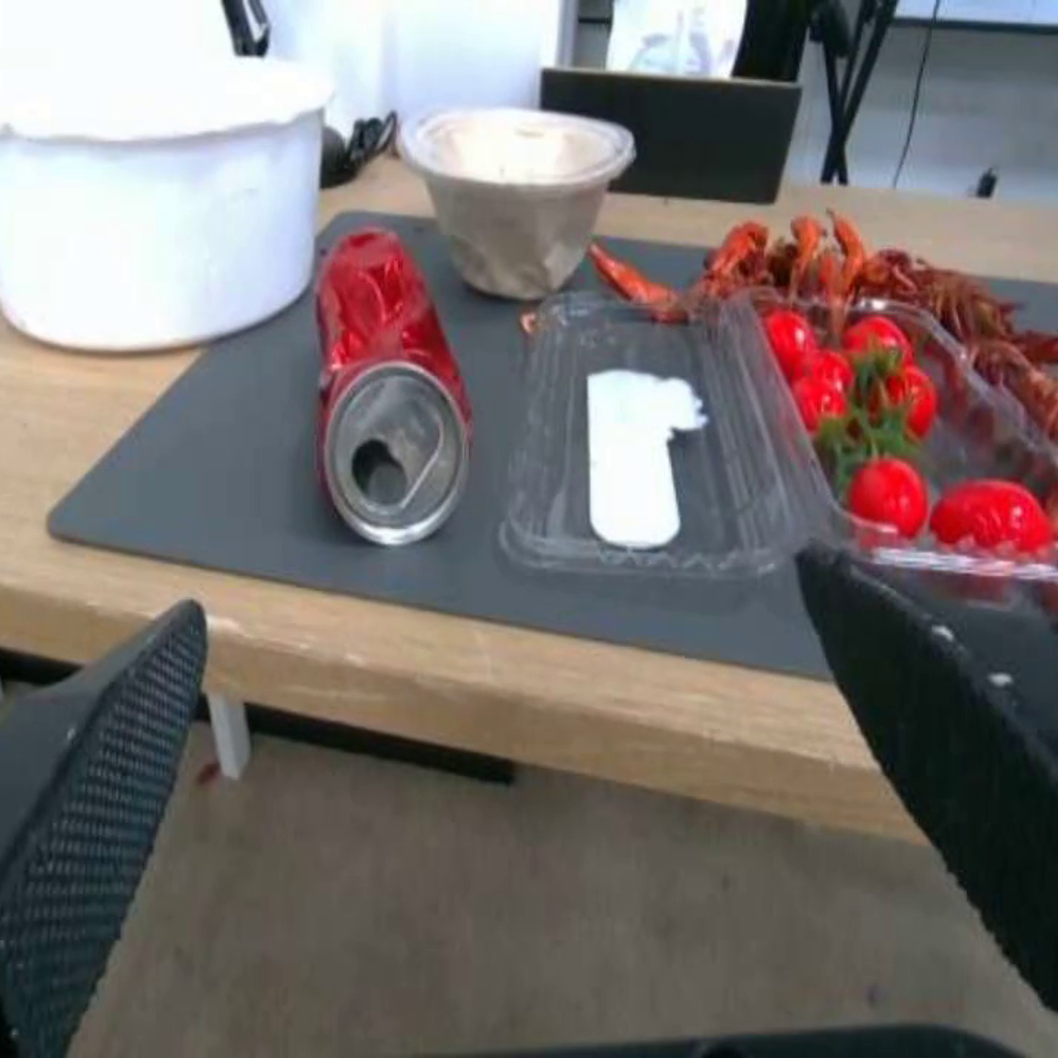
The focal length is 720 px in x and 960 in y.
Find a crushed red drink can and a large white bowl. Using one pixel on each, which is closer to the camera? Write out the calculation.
Crushed red drink can: at (396, 413), depth ~ 26.0 cm
Large white bowl: at (141, 210), depth ~ 35.2 cm
Depths: 26.0 < 35.2
Answer: crushed red drink can
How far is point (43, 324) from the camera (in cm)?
38.8
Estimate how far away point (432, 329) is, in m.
0.291
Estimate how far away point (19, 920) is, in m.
0.073
